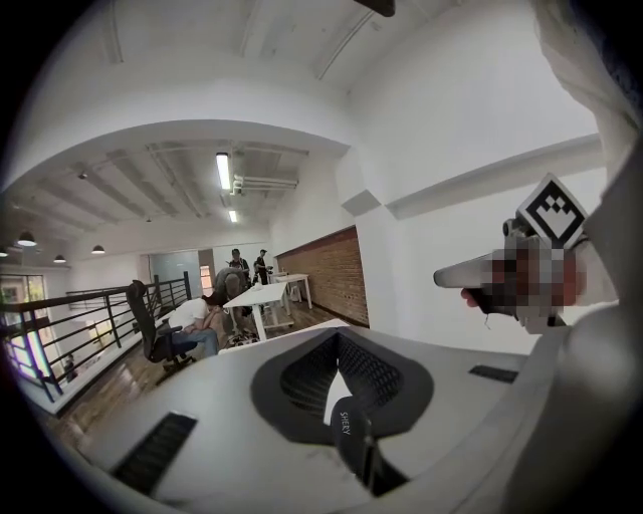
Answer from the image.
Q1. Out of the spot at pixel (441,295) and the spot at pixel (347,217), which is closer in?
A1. the spot at pixel (441,295)

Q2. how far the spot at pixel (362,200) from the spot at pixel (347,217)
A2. about 0.41 metres

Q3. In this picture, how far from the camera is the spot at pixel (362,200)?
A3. about 1.27 metres

